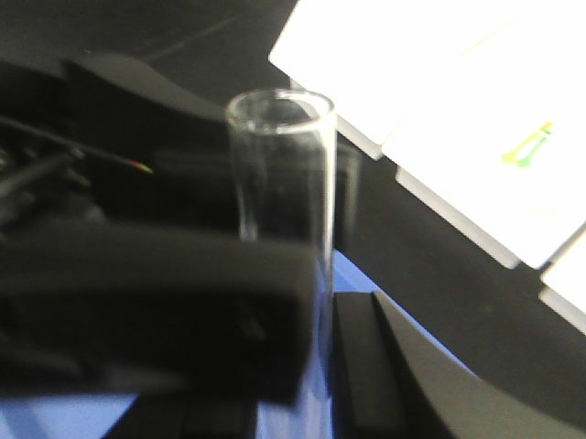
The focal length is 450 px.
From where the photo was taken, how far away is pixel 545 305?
1.283ft

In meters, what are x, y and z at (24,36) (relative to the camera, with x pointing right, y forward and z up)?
(-0.327, 0.557, 0.211)

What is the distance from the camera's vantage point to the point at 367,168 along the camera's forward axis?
46.7cm

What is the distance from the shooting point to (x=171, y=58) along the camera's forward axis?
549 millimetres

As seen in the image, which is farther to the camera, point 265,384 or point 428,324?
point 428,324

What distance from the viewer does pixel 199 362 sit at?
2.54 inches

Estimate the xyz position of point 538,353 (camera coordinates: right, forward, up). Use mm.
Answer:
(198, 369, -117)

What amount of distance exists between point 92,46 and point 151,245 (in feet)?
1.88

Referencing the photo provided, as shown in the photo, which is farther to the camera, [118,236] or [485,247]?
[485,247]

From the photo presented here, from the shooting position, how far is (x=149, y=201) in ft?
0.44

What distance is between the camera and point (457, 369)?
7.7 cm

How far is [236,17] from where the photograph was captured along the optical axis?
1.972ft

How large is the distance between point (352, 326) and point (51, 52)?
0.58m

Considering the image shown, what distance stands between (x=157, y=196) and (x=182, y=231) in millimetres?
67

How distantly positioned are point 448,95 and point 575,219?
0.500ft

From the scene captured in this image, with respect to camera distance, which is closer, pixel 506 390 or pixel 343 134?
pixel 506 390

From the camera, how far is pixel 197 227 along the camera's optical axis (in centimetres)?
13.0

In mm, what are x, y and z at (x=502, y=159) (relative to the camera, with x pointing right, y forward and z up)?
(177, 384, 41)

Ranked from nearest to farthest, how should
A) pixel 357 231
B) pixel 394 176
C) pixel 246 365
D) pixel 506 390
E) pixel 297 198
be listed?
pixel 246 365 < pixel 297 198 < pixel 506 390 < pixel 357 231 < pixel 394 176

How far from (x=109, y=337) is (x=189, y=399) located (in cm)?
2.0

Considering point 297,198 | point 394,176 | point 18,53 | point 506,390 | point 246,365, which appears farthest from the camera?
point 18,53

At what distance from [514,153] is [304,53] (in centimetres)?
22.4

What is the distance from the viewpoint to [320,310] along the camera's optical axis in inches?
3.59
